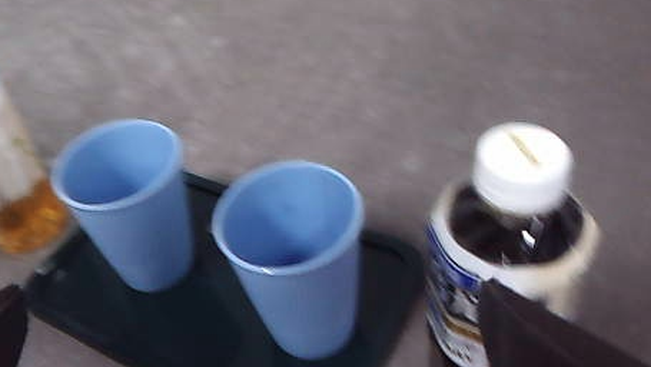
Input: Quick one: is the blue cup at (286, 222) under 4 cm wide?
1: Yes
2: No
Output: 2
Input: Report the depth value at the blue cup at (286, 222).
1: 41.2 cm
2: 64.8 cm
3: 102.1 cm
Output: 1
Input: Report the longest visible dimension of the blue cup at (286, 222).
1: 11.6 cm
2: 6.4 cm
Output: 1
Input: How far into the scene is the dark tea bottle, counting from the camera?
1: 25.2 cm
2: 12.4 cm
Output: 1
